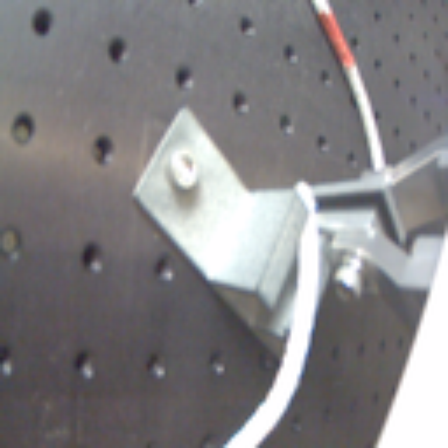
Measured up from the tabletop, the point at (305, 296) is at 1.2 inches.
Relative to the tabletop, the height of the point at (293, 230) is 1.1 inches.
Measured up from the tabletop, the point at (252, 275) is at 0.9 inches.
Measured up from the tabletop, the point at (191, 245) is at 0.0 inches.
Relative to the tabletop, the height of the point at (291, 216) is 1.1 inches.
